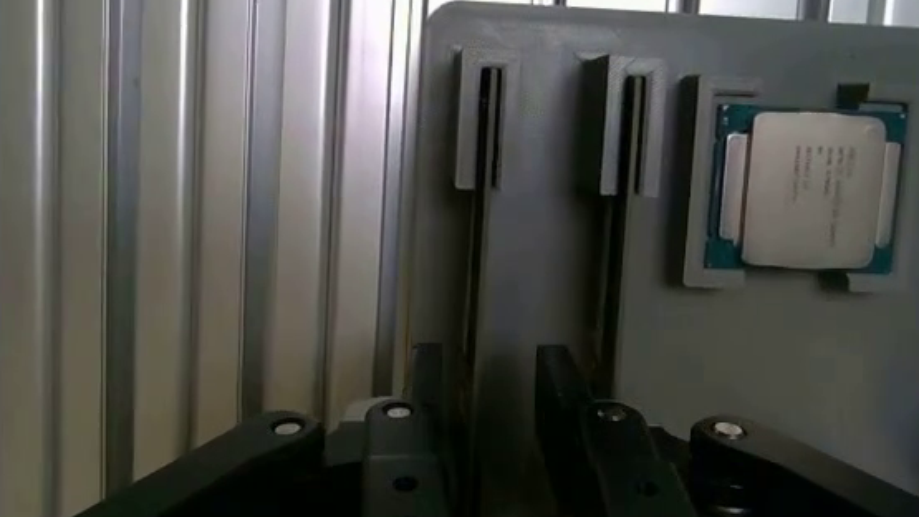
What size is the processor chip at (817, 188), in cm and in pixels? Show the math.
True size ~ 5.2 cm
Opposite edges: (713, 185), (897, 191)
Size in the image = sqrt((897 - 713)**2 + (191 - 185)**2) = 184 px
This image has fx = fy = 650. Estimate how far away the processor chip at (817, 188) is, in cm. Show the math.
Distance from the camera = focal length * true size / size in the image = 650 * 5.2 / 184 = 18.4 cm
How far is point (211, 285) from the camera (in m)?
0.192
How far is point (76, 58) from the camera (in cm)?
18.5
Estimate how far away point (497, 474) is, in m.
0.190
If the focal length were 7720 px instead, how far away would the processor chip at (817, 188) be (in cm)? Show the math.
Distance from the camera = focal length * true size / size in the image = 7720 * 5.2 / 184 = 218.2 cm
